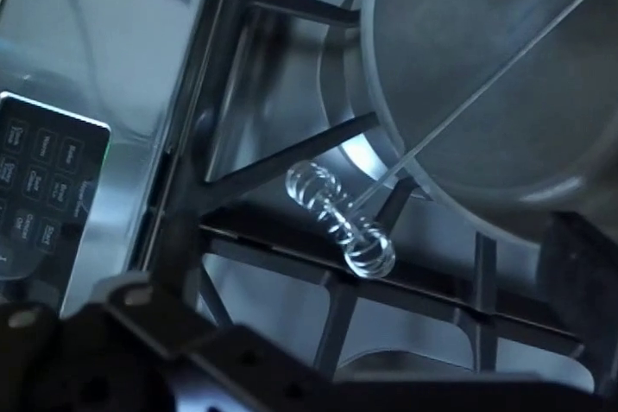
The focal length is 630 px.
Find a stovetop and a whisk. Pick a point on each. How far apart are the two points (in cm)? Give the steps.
Stovetop: pixel (187, 51), depth ~ 35.5 cm
Whisk: pixel (314, 186), depth ~ 22.8 cm
Offset across the image ~ 9.3 cm
Depth offset = 35.5 - 22.8 = 12.7 cm
Straight-line distance = sqrt(offset across the image**2 + depth offset**2) = sqrt(9.3**2 + 12.7**2) = 15.7 cm
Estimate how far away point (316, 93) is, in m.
0.417
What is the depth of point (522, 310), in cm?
36.8
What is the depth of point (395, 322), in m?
0.397
